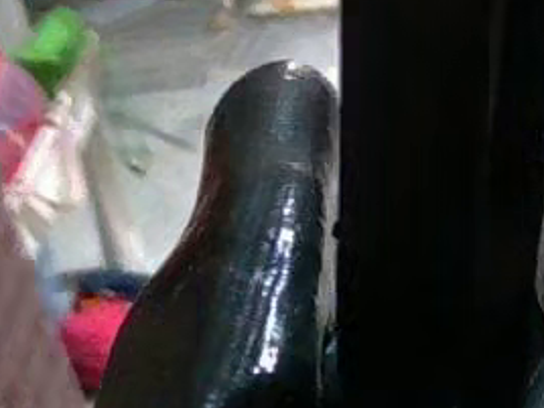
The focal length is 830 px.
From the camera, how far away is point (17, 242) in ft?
2.744

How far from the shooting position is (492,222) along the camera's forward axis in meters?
0.063

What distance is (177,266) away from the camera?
2.72 inches

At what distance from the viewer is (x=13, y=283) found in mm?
815

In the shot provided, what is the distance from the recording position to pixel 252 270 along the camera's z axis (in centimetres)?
6.5

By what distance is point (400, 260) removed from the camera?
0.213 ft

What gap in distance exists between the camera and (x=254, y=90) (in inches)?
3.73

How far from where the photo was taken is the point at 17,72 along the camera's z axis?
41.46 inches

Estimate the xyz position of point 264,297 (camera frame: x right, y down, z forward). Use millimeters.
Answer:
(0, 7, 64)

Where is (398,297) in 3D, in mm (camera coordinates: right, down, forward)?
(10, 7, 66)

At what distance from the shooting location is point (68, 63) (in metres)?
1.130

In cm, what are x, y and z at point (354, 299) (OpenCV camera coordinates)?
(0.7, 0.8, 6.9)
